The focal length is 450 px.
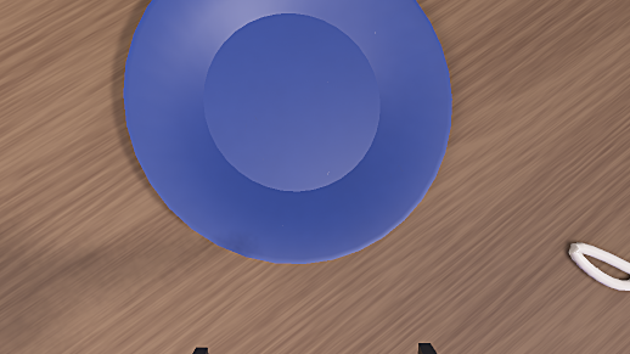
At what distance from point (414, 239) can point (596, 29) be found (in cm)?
19.8

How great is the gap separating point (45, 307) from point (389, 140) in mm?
213

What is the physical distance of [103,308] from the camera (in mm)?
244

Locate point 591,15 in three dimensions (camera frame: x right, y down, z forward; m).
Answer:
(0.192, -0.112, 0.320)

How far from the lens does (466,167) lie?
0.29 meters

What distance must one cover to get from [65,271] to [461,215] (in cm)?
23.5

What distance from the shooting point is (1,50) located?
0.784ft

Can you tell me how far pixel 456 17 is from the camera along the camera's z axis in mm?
298

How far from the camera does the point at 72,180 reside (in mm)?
244

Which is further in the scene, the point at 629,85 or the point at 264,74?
the point at 629,85

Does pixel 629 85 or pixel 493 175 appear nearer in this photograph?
pixel 493 175

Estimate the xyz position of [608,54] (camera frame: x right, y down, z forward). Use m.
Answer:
(0.205, -0.086, 0.322)

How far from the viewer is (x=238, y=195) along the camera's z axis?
254mm

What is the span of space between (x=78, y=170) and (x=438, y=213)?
21.3 centimetres

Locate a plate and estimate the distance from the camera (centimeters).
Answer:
(287, 105), 26.7 centimeters

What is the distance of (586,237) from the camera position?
311 millimetres

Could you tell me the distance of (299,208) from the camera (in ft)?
0.86

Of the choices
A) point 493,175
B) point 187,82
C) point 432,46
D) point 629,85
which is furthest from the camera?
point 629,85
